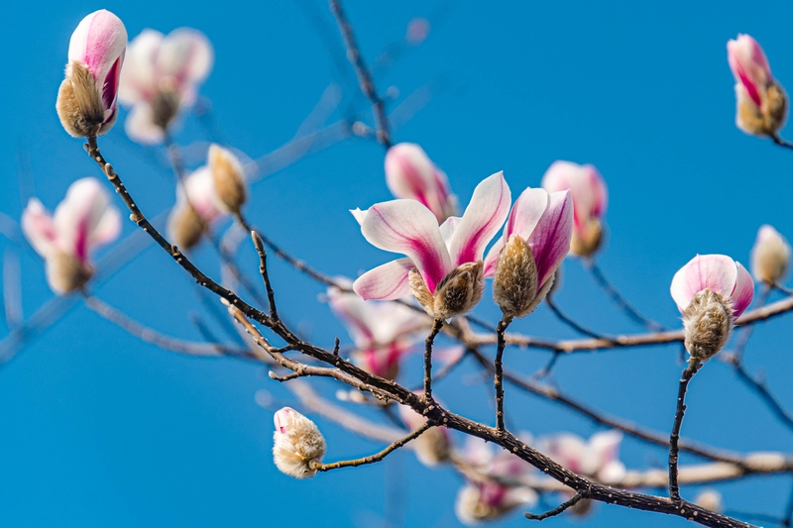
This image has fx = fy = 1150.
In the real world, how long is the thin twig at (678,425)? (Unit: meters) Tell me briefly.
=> The maximum extent of the thin twig at (678,425) is roughly 0.060 m.
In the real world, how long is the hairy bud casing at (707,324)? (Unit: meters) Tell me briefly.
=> The maximum extent of the hairy bud casing at (707,324) is roughly 0.030 m.
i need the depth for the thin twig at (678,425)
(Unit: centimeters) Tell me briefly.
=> Relative to the camera, the thin twig at (678,425) sits at a depth of 48.8 cm.
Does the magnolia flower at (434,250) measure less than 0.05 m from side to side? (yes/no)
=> no
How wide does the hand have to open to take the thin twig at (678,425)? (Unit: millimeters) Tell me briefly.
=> From the image, the width of the thin twig at (678,425) is estimated at 4 mm.
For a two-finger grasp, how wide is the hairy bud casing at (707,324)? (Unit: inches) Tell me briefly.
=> The breadth of the hairy bud casing at (707,324) is about 0.8 in.
